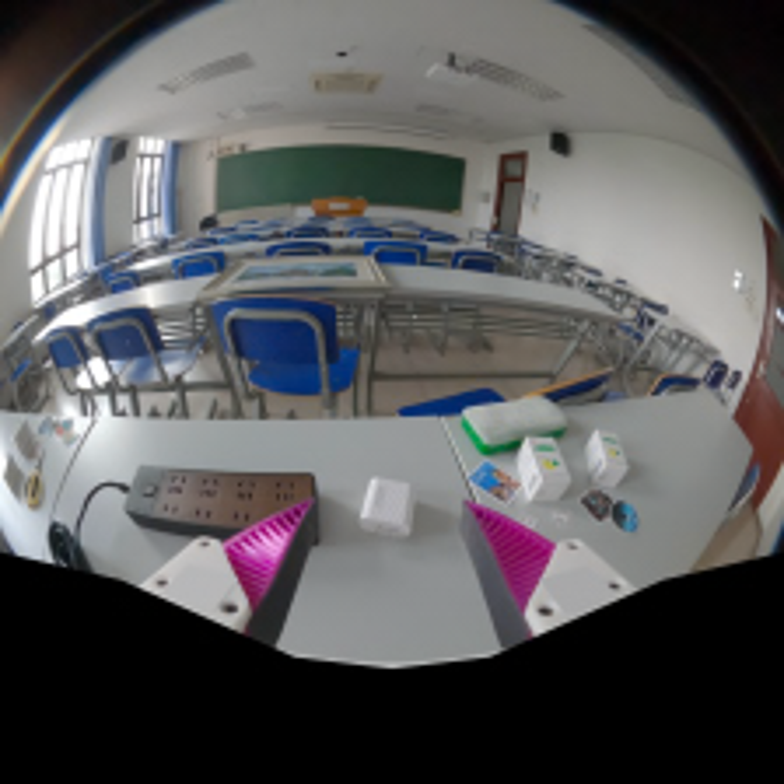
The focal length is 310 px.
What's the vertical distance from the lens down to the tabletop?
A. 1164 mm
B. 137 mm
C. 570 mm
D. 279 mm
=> D. 279 mm
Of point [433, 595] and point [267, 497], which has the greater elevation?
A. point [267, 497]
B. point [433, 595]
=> A. point [267, 497]
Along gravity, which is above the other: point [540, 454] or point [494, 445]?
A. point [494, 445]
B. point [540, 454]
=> B. point [540, 454]
